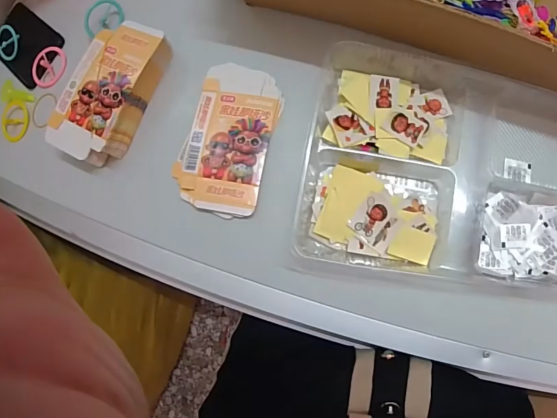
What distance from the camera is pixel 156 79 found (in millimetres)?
437

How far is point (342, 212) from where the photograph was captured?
0.39m

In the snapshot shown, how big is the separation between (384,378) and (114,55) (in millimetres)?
421

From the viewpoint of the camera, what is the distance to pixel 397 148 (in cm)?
38.7

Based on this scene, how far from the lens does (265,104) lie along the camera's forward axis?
0.42 meters

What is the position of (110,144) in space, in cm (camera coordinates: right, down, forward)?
(-17.5, -6.5, 40.4)

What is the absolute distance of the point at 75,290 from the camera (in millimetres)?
654

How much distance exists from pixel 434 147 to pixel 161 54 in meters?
0.30

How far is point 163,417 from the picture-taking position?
1.09m

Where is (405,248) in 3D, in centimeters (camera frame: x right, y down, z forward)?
(11.9, 3.7, 38.2)

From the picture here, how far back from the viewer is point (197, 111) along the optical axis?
1.402ft

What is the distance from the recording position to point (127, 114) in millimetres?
413

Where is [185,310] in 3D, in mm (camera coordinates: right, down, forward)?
(-242, 245, 1022)

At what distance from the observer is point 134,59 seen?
1.291 ft

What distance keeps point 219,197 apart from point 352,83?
170 millimetres

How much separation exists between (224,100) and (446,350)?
338 millimetres
